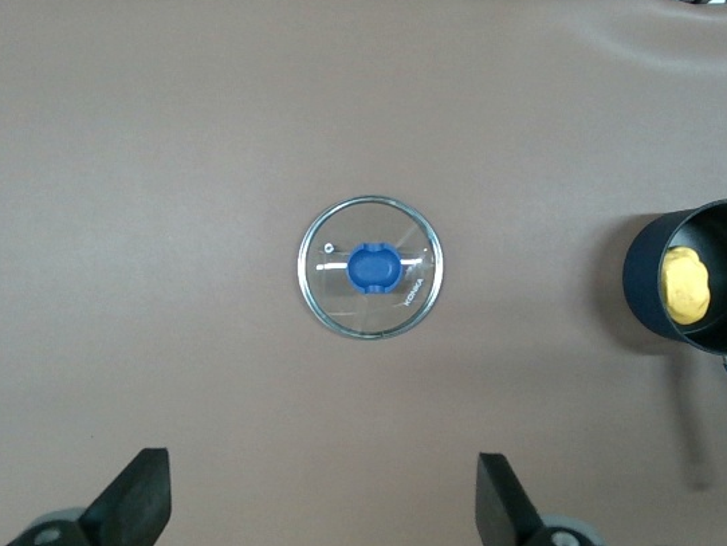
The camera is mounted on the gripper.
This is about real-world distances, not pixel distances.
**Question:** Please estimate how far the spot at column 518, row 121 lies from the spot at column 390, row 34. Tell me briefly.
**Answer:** Best guess: 186 millimeters.

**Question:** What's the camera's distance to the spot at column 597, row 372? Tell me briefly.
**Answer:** 643 millimeters, roughly.

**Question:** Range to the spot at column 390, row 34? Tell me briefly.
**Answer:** 627 millimeters.

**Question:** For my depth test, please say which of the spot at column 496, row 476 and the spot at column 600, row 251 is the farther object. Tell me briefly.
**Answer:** Looks like the spot at column 600, row 251.

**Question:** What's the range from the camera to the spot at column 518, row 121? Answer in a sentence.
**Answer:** The camera is 635 millimeters from the spot at column 518, row 121.

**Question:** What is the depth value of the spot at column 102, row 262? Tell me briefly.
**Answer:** Roughly 610 millimeters from the viewpoint.

